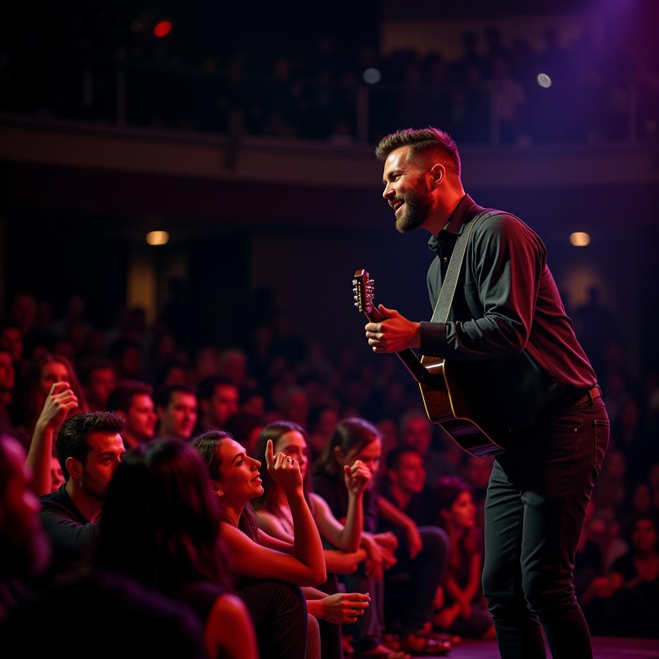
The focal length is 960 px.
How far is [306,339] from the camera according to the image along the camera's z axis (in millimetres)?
11781

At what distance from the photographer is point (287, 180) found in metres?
10.2

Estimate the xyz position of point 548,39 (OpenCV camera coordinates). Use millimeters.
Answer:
(2603, -3445, 11430)

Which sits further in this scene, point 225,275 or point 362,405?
point 225,275

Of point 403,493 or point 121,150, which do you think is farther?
point 121,150

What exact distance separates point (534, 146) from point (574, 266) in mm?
2288

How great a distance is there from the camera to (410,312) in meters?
12.2

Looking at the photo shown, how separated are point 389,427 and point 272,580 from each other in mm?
4174

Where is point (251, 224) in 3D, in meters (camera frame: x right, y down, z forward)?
(-0.84, -1.13, 10.32)

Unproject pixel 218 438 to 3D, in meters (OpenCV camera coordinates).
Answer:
(-0.35, 0.34, 3.00)

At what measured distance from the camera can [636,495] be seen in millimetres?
6461

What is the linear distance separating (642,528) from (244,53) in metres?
8.25

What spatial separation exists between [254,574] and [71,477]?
2.14ft

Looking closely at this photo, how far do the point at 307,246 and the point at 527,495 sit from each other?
957 cm

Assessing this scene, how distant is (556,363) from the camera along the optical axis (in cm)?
252

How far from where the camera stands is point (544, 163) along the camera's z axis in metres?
10.4

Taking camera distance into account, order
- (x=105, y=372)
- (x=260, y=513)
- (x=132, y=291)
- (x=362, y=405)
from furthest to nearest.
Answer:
1. (x=132, y=291)
2. (x=362, y=405)
3. (x=105, y=372)
4. (x=260, y=513)

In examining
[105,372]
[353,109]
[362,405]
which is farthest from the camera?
[353,109]

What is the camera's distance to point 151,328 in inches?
441

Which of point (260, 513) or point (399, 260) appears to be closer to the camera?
point (260, 513)

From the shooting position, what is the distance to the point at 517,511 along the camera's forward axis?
2564 millimetres

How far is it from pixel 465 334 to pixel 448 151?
1.96ft

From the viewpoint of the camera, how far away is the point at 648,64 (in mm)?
10828
